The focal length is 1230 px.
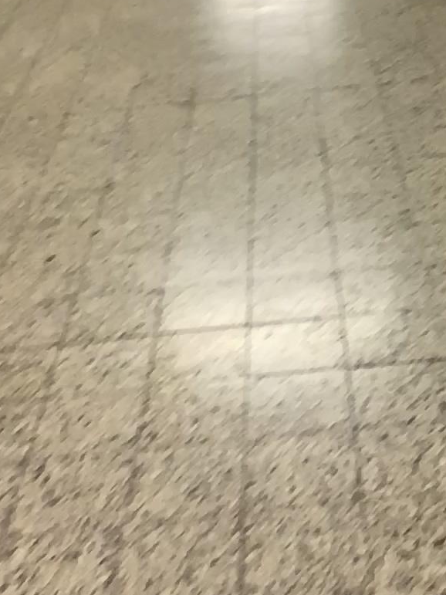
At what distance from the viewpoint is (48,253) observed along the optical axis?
3107mm

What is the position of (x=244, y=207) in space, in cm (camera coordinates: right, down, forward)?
(6, -23, 320)

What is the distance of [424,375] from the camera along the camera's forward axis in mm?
2442

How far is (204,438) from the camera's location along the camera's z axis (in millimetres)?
2353

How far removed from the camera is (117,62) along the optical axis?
4319 mm

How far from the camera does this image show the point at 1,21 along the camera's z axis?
193 inches

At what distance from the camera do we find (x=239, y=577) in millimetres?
2024

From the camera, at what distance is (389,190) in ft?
10.4

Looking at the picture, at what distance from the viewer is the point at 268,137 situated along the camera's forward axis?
11.7ft

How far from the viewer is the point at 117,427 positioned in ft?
7.93
